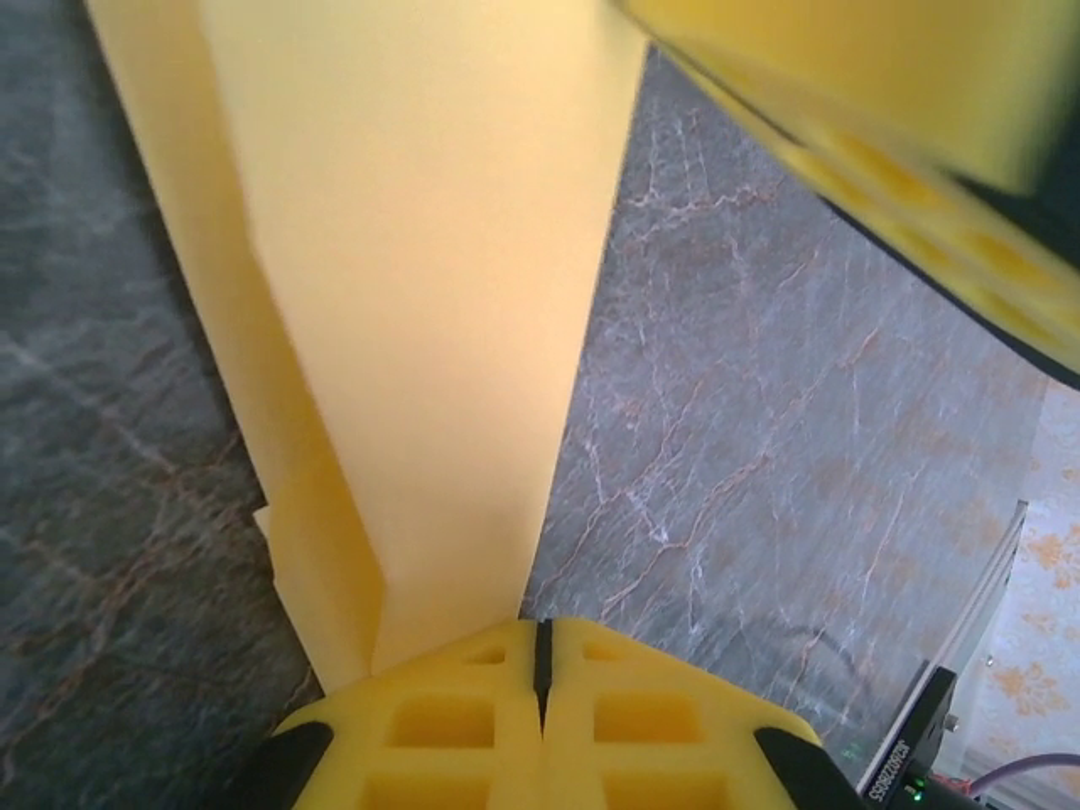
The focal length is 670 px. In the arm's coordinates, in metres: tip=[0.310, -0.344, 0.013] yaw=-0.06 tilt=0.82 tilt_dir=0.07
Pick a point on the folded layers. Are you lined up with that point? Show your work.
Folded layers: at (424, 304)
Going straight down, the gripper lands at: (528, 644)
Gap right in the picture ≈ -0.014 m
Gap up in the picture ≈ 0.051 m
Picture right, in the arm's axes = (cos(yaw), sin(yaw)) = (cos(-0.06), sin(-0.06)) = (0.998, -0.060)
Picture up, in the arm's axes = (-sin(yaw), cos(yaw)) = (0.060, 0.998)
Move = gap right * picture right + gap up * picture up = -0.014 * (0.998, -0.060) + 0.051 * (0.060, 0.998) = (-0.011, 0.052) m
New position = tip + move = (0.310, -0.344) + (-0.011, 0.052) = (0.299, -0.292) m
Distance to move = sqrt((-0.011)^2 + 0.052^2) = 0.053 m
Lined up (within 0.02 m)? 0.053 >= 0.02, so no
